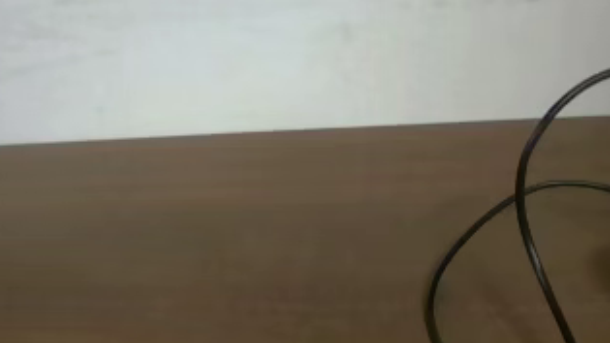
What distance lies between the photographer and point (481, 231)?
0.45 meters

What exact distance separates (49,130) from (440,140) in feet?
1.39

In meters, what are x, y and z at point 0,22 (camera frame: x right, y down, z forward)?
(-0.308, -0.150, 0.656)

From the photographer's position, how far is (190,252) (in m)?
0.47

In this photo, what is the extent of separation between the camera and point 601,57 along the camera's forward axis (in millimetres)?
575

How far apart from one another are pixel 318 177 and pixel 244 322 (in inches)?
7.59

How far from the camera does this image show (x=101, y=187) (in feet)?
1.95

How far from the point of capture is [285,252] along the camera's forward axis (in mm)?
454

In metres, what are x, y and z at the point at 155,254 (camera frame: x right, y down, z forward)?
(-0.111, 0.063, 0.474)

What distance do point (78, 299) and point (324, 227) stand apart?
182 millimetres

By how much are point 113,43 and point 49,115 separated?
0.12 metres

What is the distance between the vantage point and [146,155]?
25.44 inches

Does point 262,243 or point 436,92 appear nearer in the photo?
point 262,243

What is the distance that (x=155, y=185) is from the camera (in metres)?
0.58

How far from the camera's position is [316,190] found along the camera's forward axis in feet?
1.74

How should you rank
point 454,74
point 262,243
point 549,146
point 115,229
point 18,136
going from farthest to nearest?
point 18,136
point 454,74
point 549,146
point 115,229
point 262,243

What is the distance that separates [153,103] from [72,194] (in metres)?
0.14

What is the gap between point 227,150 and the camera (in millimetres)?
631

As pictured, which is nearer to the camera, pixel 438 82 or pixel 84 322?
pixel 84 322

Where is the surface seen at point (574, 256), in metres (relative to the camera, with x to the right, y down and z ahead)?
(0.178, 0.056, 0.405)

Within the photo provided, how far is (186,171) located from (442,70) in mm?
262

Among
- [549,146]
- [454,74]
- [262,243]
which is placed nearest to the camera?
[262,243]
